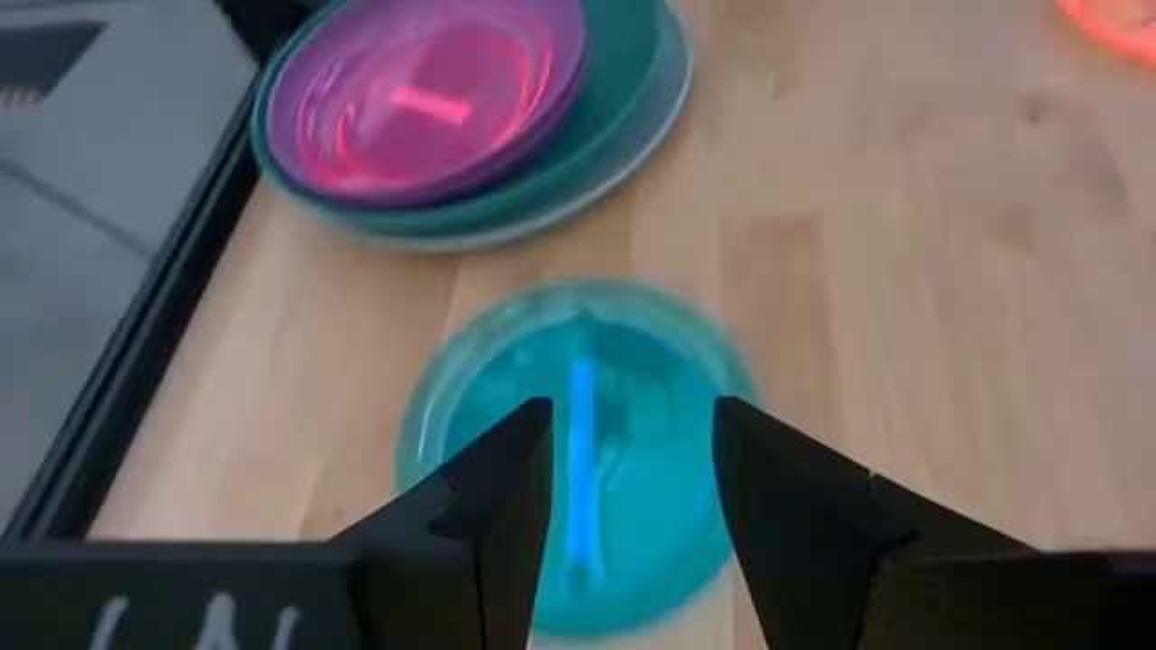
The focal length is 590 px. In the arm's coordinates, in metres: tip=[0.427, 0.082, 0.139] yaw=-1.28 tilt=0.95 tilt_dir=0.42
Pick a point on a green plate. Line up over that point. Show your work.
Green plate: pixel (604, 327)
Spot straight below the gripper: (671, 577)
Gap right in the image ≈ -0.023 m
Gap up in the image ≈ 0.114 m
Image right, in the arm's axes = (cos(yaw), sin(yaw)) = (cos(-1.28), sin(-1.28)) = (0.287, -0.958)
Image up, in the arm's axes = (-sin(yaw), cos(yaw)) = (0.958, 0.287)
Move = gap right × image right + gap up × image up = -0.023 × (0.287, -0.958) + 0.114 × (0.958, 0.287) = (0.103, 0.055) m
New position = tip + move = (0.427, 0.082) + (0.103, 0.055) = (0.530, 0.137) m
Distance to move = √(0.103² + 0.055²) = 0.117 m
Lined up to begin with (within 0.02 m)? 0.117 ≥ 0.02, so no
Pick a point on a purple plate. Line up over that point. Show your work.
Purple plate: pixel (423, 83)
Spot straight below the gripper: (671, 577)
Gap right in the image ≈ -0.125 m
Gap up in the image ≈ 0.277 m
Image right, in the arm's axes = (cos(yaw), sin(yaw)) = (cos(-1.28), sin(-1.28)) = (0.287, -0.958)
Image up, in the arm's axes = (-sin(yaw), cos(yaw)) = (0.958, 0.287)
Move = gap right × image right + gap up × image up = -0.125 × (0.287, -0.958) + 0.277 × (0.958, 0.287) = (0.229, 0.199) m
New position = tip + move = (0.427, 0.082) + (0.229, 0.199) = (0.656, 0.281) m
Distance to move = √(0.229² + 0.199²) = 0.303 m
Lined up to begin with (within 0.02 m)? 0.303 ≥ 0.02, so no
